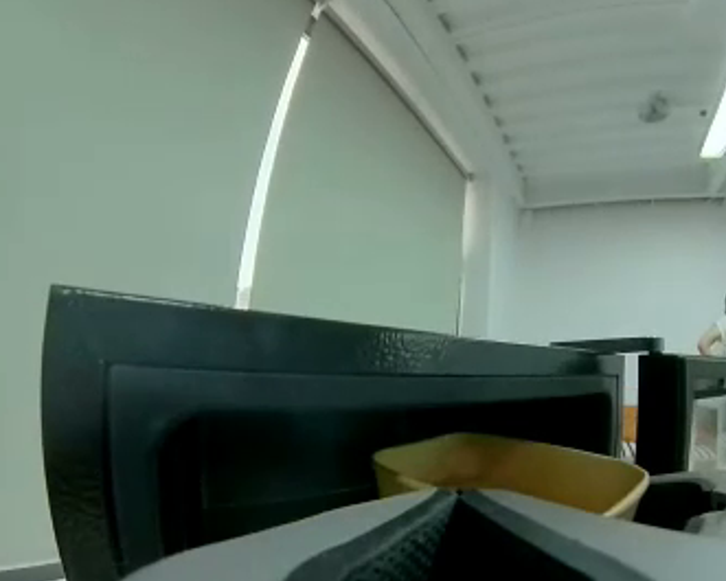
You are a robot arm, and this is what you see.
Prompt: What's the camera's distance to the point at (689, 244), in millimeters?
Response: 2217 millimeters

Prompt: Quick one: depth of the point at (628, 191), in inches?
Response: 101.0 inches

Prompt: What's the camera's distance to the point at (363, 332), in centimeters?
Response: 12.9 centimeters

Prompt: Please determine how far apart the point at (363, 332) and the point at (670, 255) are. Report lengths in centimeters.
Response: 364.3 centimeters

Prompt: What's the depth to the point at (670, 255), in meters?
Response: 2.322 meters

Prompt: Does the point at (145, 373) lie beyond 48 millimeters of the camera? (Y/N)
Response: Y

